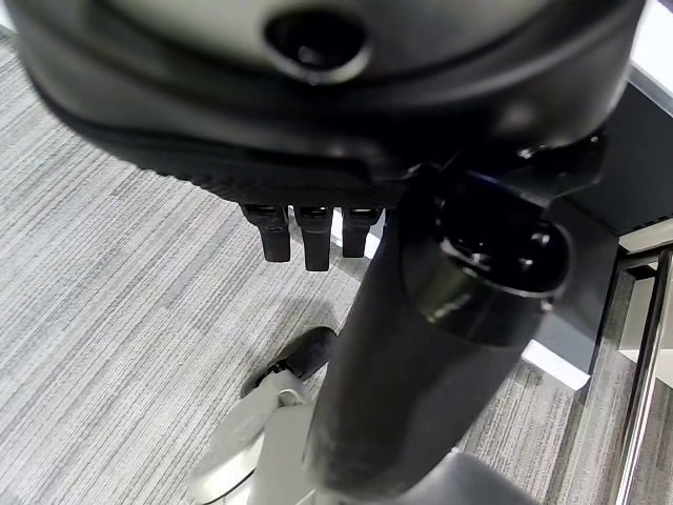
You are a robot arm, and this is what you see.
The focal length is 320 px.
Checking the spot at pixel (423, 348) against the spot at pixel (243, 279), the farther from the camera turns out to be the spot at pixel (243, 279).
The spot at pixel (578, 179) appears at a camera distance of 0.065 meters.
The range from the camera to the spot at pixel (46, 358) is 0.519 meters.
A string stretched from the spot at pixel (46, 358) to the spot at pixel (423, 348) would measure 0.694 meters.
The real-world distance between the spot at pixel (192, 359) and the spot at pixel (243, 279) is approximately 0.165 meters.
